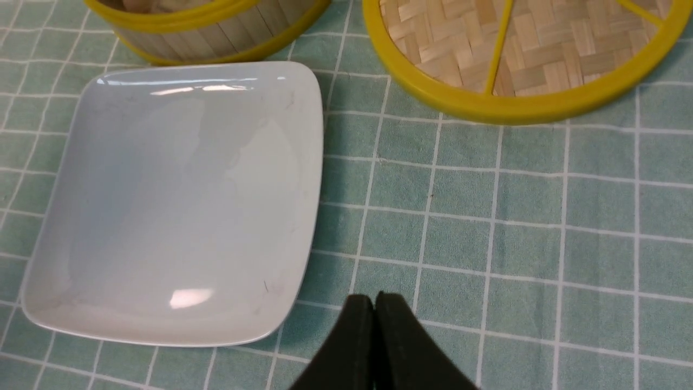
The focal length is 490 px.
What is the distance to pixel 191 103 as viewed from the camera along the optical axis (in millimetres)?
447

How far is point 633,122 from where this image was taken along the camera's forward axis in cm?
35.8

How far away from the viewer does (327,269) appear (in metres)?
0.372

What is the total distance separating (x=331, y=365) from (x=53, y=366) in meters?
0.406

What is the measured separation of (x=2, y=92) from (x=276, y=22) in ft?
1.020

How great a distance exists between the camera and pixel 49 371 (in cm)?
39.4

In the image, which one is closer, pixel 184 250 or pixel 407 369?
pixel 407 369

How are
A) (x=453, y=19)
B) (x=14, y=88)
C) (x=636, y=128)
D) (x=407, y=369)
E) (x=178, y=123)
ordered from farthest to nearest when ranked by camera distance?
(x=14, y=88) → (x=178, y=123) → (x=453, y=19) → (x=636, y=128) → (x=407, y=369)

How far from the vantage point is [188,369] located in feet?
1.214

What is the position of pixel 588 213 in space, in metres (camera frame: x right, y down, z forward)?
(0.161, 0.006, 0.343)

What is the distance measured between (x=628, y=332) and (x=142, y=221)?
0.376 meters

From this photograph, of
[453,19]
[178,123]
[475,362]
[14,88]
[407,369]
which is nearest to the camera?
[407,369]

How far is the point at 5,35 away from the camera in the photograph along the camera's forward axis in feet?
1.764

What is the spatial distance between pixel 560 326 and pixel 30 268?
409 millimetres

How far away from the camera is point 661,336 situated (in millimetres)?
308

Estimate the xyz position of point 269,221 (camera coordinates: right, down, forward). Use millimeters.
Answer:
(-70, 14, 393)

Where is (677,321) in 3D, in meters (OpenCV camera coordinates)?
(0.201, 0.074, 0.309)

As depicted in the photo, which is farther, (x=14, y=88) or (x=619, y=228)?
(x=14, y=88)

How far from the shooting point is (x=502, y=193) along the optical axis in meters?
0.362

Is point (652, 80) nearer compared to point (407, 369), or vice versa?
point (407, 369)

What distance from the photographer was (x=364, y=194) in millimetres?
386

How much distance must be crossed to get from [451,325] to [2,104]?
0.494 m

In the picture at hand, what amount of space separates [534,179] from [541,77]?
0.076m
